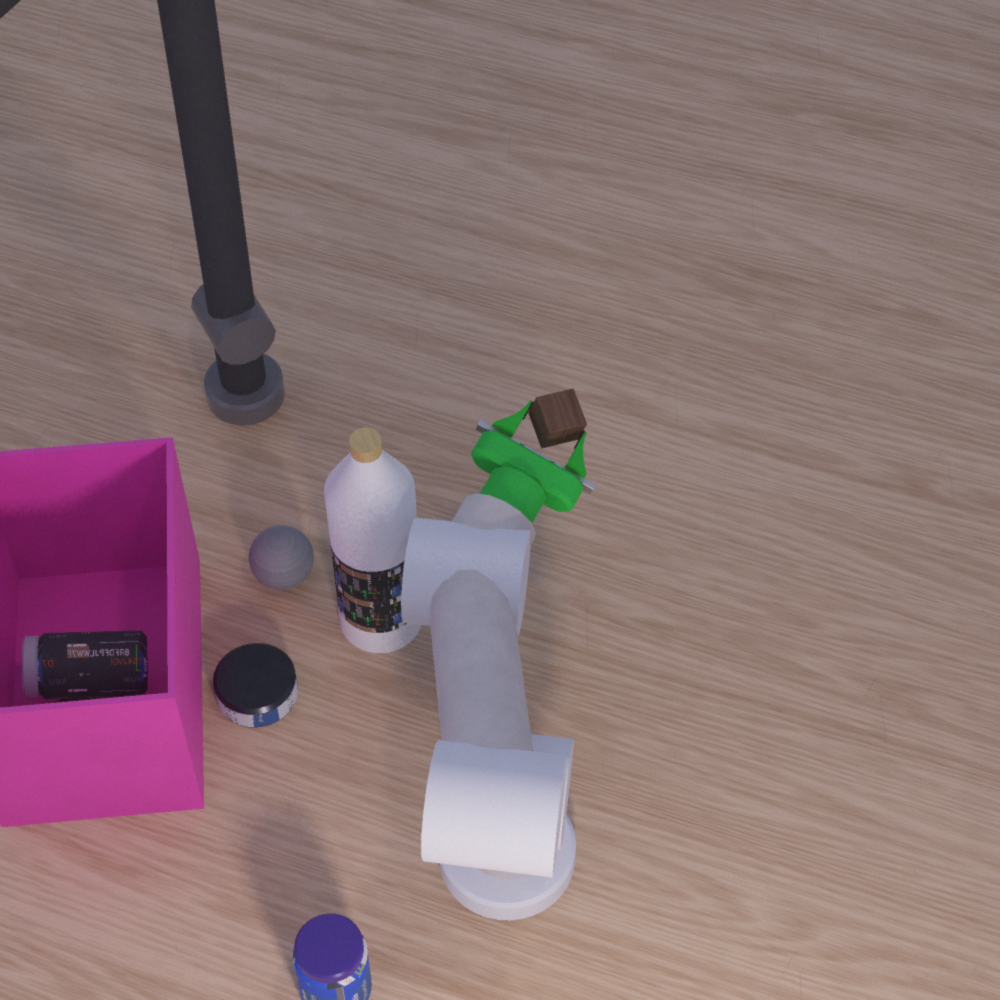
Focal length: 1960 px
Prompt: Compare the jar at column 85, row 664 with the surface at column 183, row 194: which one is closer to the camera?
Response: jar at column 85, row 664

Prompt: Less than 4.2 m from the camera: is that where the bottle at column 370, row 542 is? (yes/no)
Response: yes

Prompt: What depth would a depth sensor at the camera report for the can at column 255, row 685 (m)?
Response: 2.00

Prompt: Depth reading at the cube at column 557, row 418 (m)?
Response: 1.93

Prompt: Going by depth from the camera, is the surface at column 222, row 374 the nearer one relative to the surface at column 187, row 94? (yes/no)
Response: no

